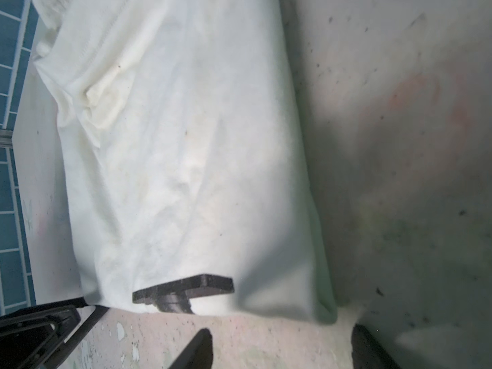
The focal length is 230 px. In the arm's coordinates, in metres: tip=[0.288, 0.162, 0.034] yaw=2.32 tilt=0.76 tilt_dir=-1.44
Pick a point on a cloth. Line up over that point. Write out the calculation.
Cloth: pixel (177, 173)
Where the gripper would land: (302, 316)
Offset right in the image ≈ -0.071 m
Offset up in the image ≈ 0.066 m
Image right, in the arm's axes = (cos(yaw), sin(yaw)) = (cos(2.32), sin(2.32)) = (-0.681, 0.732)
Image up, in the arm's axes = (-sin(yaw), cos(yaw)) = (-0.732, -0.681)
Move = offset right * image right + offset up * image up = -0.071 * (-0.681, 0.732) + 0.066 * (-0.732, -0.681) = (0.000, -0.097) m
Goal = tip + move = (0.288, 0.162) + (0.000, -0.097) = (0.288, 0.065) m
Length of the move = sqrt(0.000^2 + (-0.097)^2) = 0.097 m
Lined up before moving (within 0.02 m)? 0.097 >= 0.02, so no
